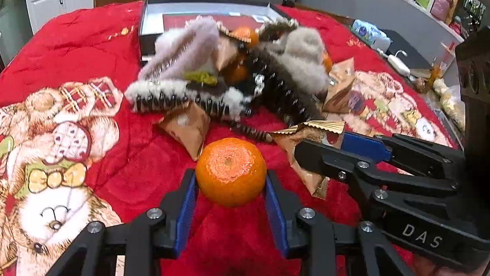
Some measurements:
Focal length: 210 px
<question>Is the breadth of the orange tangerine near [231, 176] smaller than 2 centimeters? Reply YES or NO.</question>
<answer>NO</answer>
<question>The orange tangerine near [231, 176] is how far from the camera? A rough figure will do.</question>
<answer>It's 0.10 meters away.</answer>
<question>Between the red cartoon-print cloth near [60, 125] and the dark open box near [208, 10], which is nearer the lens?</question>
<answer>The red cartoon-print cloth is closest.</answer>
